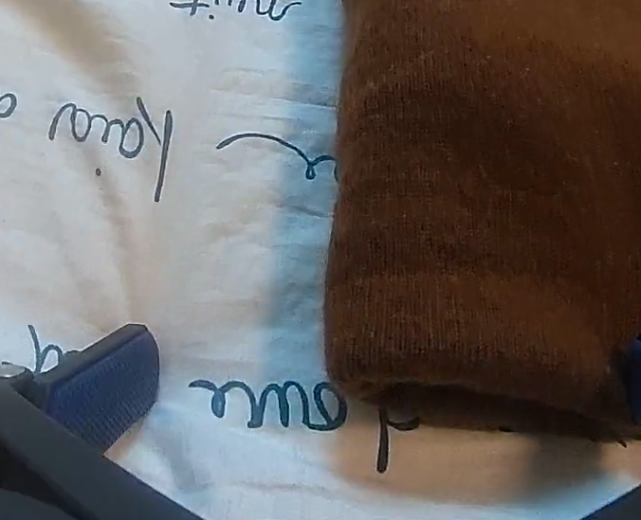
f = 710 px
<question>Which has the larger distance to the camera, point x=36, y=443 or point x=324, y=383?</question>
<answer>point x=324, y=383</answer>
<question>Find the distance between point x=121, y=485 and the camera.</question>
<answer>~3.0 inches</answer>
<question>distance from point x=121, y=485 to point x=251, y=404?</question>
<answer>~2.8 inches</answer>
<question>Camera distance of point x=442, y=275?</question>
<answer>~5.1 inches</answer>
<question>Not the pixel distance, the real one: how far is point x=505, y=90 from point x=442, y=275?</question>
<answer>~1.8 inches</answer>
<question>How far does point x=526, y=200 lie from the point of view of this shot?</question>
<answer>~5.4 inches</answer>
